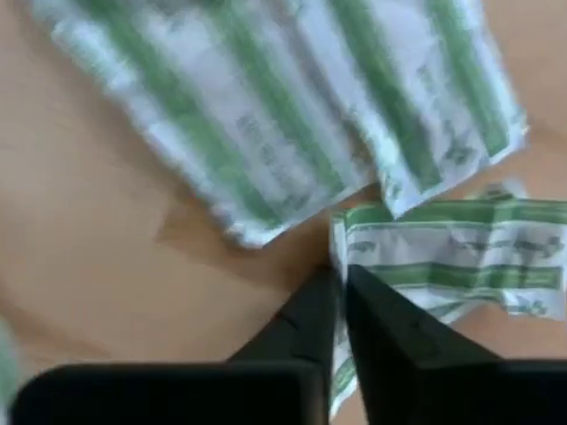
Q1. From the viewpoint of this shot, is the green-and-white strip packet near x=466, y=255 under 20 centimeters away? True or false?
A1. true

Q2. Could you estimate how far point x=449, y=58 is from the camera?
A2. About 9 centimeters from the camera.

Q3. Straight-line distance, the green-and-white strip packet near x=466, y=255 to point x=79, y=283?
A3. 11 centimeters or so.

